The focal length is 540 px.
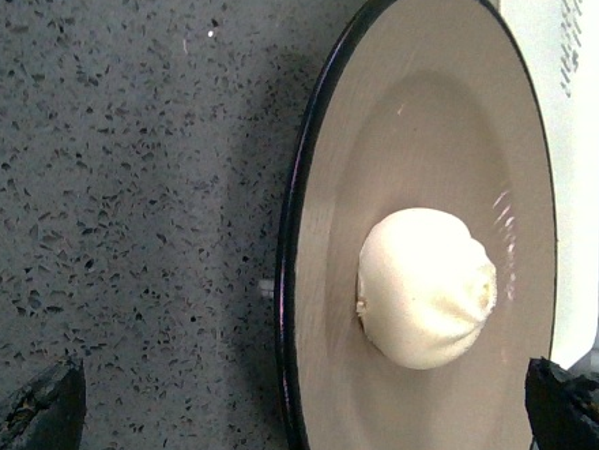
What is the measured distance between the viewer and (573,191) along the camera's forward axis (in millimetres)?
513

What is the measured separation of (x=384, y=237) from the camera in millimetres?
191

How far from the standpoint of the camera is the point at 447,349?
0.186 meters

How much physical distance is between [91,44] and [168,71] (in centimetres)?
2.5

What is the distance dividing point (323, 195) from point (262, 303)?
0.061 m

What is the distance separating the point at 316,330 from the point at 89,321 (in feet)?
0.200

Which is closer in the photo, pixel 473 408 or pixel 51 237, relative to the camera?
pixel 51 237

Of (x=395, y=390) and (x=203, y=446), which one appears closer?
(x=203, y=446)

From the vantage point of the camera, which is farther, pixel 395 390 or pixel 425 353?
pixel 395 390

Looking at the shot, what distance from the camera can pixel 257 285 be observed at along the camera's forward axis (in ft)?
0.623

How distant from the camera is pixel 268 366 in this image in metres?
0.193

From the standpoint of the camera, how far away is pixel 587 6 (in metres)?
0.553

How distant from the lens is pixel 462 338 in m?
0.188

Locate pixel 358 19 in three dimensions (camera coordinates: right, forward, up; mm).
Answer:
(16, 152, 56)

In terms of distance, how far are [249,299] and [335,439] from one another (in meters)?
0.057

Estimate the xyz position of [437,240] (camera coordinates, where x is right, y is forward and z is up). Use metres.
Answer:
(0.046, 0.188, -0.006)

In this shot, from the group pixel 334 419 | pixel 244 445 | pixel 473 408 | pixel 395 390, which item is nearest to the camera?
pixel 334 419

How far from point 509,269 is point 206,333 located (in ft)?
0.597

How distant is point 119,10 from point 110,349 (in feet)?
0.309

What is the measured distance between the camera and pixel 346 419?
17.7cm

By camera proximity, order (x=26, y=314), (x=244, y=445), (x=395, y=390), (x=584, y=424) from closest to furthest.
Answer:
1. (x=584, y=424)
2. (x=26, y=314)
3. (x=244, y=445)
4. (x=395, y=390)

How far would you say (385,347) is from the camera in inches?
7.47

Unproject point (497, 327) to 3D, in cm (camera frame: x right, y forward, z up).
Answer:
(10.0, 28.1, -5.2)
